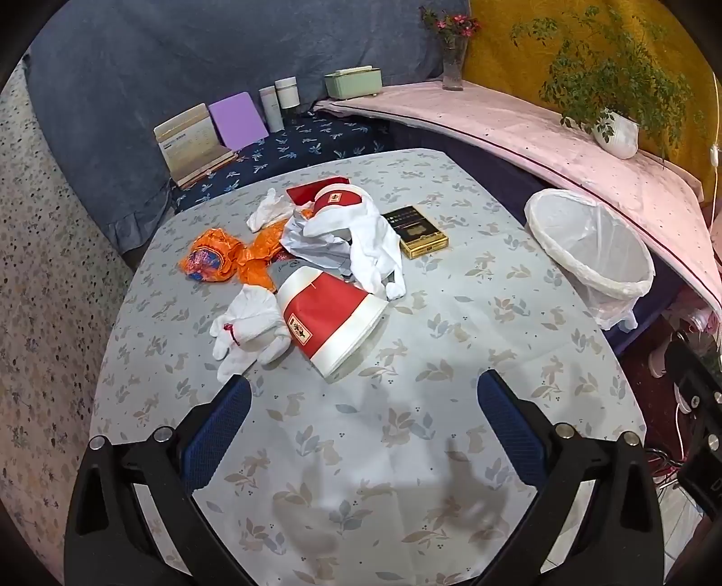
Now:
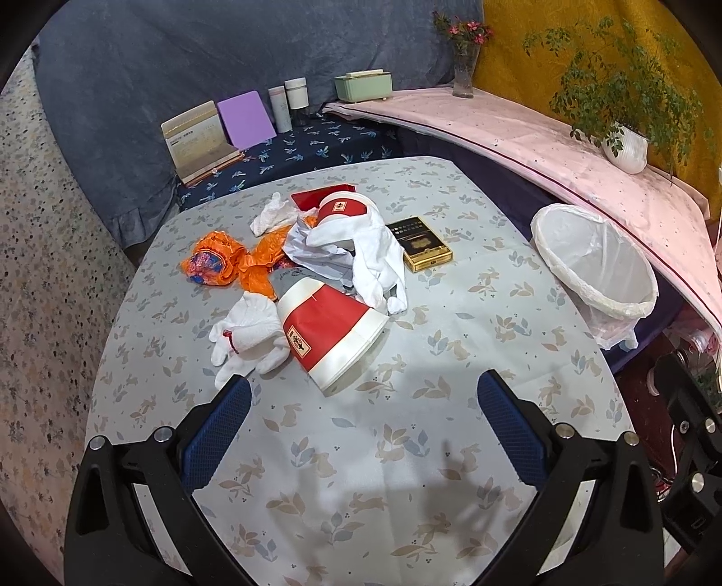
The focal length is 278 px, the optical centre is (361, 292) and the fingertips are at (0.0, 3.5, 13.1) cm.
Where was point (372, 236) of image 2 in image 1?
[368, 224]
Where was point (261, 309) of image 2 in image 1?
[261, 300]
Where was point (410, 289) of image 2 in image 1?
[408, 275]
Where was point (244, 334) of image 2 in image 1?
[245, 326]
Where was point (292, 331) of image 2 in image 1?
[292, 319]
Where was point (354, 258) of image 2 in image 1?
[351, 246]
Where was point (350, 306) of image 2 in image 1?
[349, 292]
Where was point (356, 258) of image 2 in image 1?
[353, 246]
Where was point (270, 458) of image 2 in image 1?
[276, 448]
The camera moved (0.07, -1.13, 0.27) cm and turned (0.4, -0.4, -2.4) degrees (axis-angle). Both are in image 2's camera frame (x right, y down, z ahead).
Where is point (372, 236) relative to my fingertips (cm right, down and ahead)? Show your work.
In image 1: (368, 224)
Lens distortion: small
Without the rotation = (368, 224) rotated by (-0.4, 0.4, 2.4) degrees = (373, 226)
Disparity in y = 226 - 236 = -10 px
Pixels from centre = 226 - 292 = -66 px
Depth = (focal length × move down - pixels from centre × move ahead) / disparity = (278 × (-1.13) - (-66) × 0.27) / (-10) = (-314.14 - (-17.82)) / (-10) = -296.32 / (-10) = 29.6 cm
Right of the camera = (x - centre x) × depth / focal length = (372 - 361) × 29.6 / 278 = 1.2 cm
Down from the camera = (y - centre y) × depth / focal length = (236 - 292) × 29.6 / 278 = -6.0 cm
Offset = (right, down, depth) - fingertips = (1.2, -6.0, 29.6) - (0.0, 3.5, 13.1) = (1.2, -9.5, 16.5) cm
Would the fingertips close on that exact spot? no
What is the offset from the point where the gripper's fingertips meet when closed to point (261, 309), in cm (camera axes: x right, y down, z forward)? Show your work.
In image 1: (261, 300)
Lens distortion: small
Without the rotation = (261, 300) rotated by (-0.4, 0.4, 2.4) degrees = (263, 298)
Disparity in y = 298 - 309 = -11 px
Pixels from centre = 298 - 292 = 6 px
Depth = (focal length × move down - pixels from centre × move ahead) / disparity = (278 × (-1.13) - 6 × 0.27) / (-11) = (-314.14 - 1.62) / (-11) = -315.76 / (-11) = 28.7 cm
Right of the camera ≈ -10.8 cm
Down from the camera ≈ 1.8 cm
Offset = (right, down, depth) - fingertips = (-10.8, 1.8, 28.7) - (0.0, 3.5, 13.1) = (-10.8, -1.7, 15.6) cm
Would the fingertips close on that exact spot? no
